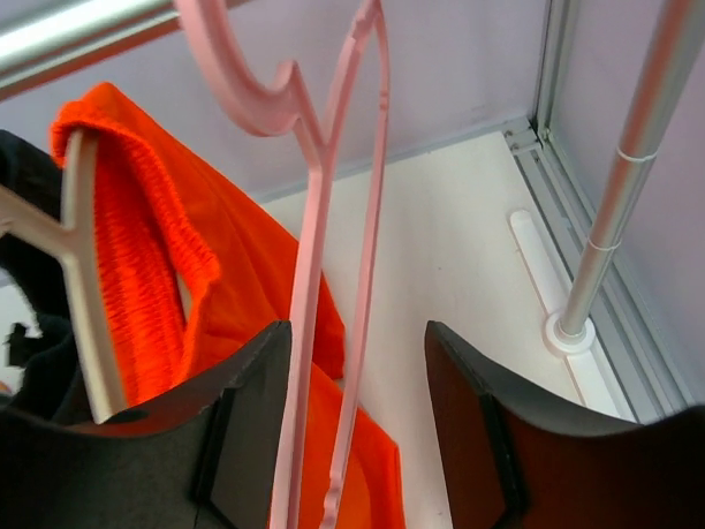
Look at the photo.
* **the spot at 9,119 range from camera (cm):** 59.3
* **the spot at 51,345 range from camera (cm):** 29.6
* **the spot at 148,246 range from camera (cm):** 32.5
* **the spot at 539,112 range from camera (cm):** 71.0
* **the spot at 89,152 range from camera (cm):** 28.3
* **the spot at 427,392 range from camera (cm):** 56.7
